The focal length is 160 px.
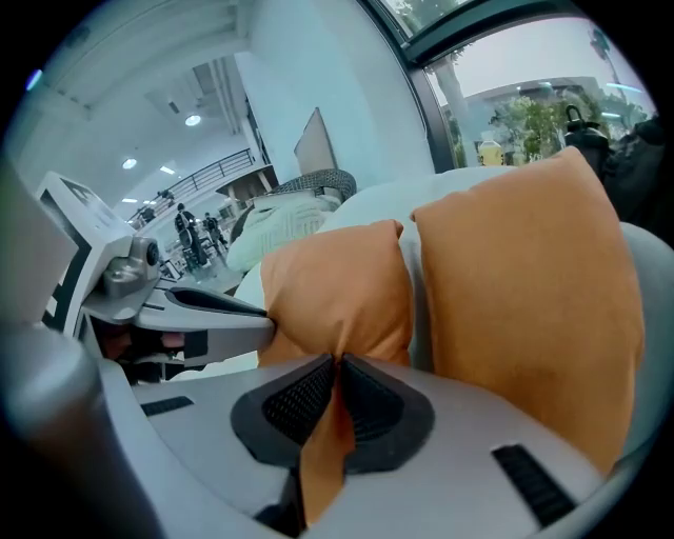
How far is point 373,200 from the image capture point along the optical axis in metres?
0.243

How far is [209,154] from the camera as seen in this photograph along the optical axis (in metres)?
3.987

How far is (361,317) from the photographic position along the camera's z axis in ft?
0.369

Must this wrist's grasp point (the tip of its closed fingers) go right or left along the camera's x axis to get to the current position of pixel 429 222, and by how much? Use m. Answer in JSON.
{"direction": "right", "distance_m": 0.086}

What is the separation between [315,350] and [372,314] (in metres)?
0.052

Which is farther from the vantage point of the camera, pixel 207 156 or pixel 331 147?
pixel 207 156

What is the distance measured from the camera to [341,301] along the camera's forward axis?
117 millimetres

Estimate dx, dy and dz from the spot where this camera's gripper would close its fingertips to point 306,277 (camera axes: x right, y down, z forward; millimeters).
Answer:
(-18, -51, 23)

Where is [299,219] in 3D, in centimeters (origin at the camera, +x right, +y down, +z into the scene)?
(-8.9, -12.9, 35.2)

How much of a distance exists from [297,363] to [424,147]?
2.424ft

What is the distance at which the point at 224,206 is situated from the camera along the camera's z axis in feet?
7.917

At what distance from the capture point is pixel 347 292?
4.67 inches

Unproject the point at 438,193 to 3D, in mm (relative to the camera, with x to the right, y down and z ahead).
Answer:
(144, -117, 189)

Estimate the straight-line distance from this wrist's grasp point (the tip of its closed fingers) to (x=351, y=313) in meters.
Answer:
0.031

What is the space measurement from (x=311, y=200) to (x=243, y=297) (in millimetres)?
278

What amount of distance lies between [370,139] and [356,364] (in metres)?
0.622

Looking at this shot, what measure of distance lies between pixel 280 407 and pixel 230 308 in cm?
9.5

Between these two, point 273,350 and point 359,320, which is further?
point 273,350

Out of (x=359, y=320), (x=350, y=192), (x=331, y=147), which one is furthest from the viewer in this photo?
(x=331, y=147)

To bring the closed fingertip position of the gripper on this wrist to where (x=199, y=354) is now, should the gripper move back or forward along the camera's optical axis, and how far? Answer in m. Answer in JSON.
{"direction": "back", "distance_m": 0.034}

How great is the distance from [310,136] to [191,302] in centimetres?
106.7

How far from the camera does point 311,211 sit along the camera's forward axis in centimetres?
35.3

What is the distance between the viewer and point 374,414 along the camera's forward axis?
0.221 feet

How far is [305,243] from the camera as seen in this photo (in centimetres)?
14.6

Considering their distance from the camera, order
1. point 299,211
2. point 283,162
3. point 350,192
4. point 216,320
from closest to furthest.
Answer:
point 216,320 → point 299,211 → point 350,192 → point 283,162

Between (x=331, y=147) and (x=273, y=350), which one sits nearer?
(x=273, y=350)

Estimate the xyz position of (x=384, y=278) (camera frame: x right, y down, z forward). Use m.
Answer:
(0.037, 0.003, 0.120)
